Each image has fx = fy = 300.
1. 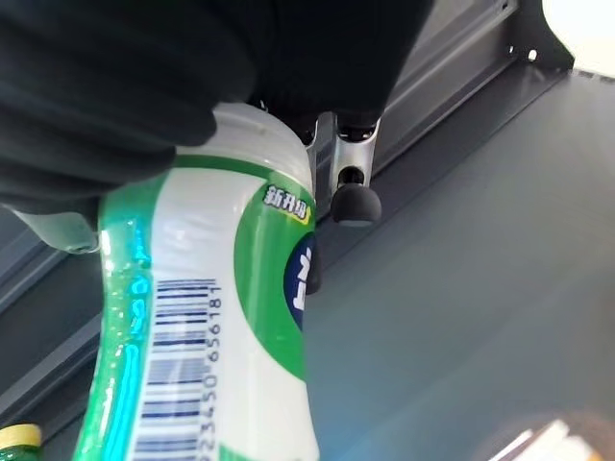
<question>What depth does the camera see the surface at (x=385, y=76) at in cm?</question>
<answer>Roughly 6.5 centimeters.</answer>
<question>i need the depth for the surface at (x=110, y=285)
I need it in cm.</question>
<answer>Roughly 6.1 centimeters.</answer>
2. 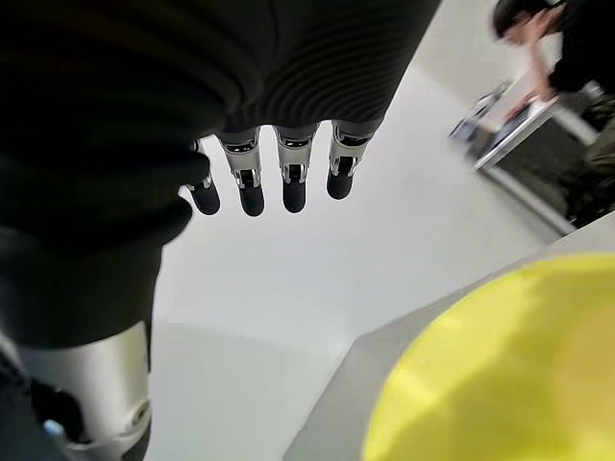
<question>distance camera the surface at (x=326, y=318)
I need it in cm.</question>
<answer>Roughly 79.5 centimeters.</answer>
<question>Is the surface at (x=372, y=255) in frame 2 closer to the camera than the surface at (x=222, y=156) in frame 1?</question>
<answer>Nope.</answer>
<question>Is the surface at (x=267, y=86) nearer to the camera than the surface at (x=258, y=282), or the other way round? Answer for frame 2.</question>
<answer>The surface at (x=267, y=86).</answer>
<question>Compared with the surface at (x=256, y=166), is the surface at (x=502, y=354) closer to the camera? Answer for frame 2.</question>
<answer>Yep.</answer>
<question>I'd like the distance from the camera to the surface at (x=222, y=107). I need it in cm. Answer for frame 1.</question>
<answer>Roughly 6.6 centimeters.</answer>
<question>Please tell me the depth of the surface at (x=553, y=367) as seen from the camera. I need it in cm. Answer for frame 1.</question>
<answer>Roughly 24.4 centimeters.</answer>
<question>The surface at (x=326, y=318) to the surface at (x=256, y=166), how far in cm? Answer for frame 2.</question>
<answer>Roughly 68.3 centimeters.</answer>
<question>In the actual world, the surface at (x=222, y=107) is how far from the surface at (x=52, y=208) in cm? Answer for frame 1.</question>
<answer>Roughly 4.2 centimeters.</answer>
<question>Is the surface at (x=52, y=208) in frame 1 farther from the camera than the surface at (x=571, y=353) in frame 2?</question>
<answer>Nope.</answer>
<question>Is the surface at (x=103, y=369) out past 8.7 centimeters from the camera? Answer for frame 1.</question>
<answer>Nope.</answer>
